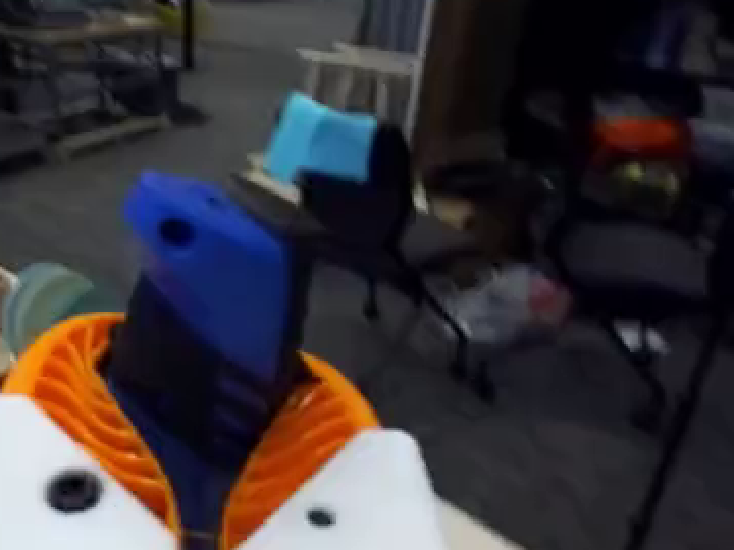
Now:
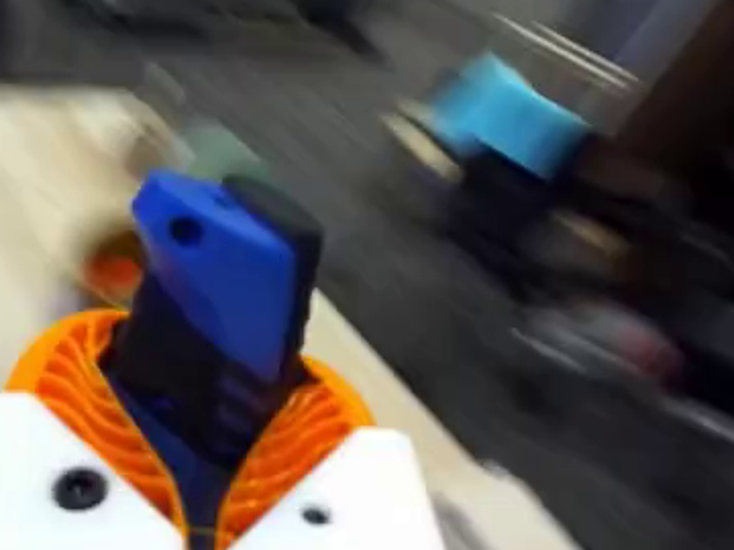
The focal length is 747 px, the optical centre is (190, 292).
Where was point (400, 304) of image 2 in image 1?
[307, 332]
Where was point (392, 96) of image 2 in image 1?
[232, 150]
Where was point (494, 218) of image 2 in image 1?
[349, 228]
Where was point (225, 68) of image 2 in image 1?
[73, 181]
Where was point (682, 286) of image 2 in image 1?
[527, 222]
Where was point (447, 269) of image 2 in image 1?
[337, 284]
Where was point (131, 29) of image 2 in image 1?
out of view
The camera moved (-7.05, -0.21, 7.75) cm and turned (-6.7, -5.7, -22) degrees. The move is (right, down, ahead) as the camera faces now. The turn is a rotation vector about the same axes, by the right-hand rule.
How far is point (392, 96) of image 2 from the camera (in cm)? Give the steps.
Match in image 1: (232, 150)
Lens distortion: small
With the camera's turn undone = (232, 150) rotated by (6.7, 5.7, 22) degrees = (377, 98)
Disparity in x = 377 - 392 = -15 px
Pixels from centre = 377 - 190 = 187 px
Depth = (focal length · move right - pixels from centre · move ahead) / disparity = (747 · (-7.05) - 187 · 7.75) / (-15) = (-5266.35 - 1449.25) / (-15) = -6715.6 / (-15) = 447.7 cm
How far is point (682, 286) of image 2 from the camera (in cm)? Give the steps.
Match in image 1: (527, 222)
Lens distortion: small
With the camera's turn undone = (527, 222) rotated by (6.7, 5.7, 22) degrees = (641, 284)
Disparity in x = 641 - 682 = -41 px
Pixels from centre = 641 - 190 = 451 px
Depth = (focal length · move right - pixels from centre · move ahead) / disparity = (747 · (-7.05) - 451 · 7.75) / (-41) = (-5266.35 - 3495.25) / (-41) = -8761.6 / (-41) = 213.7 cm
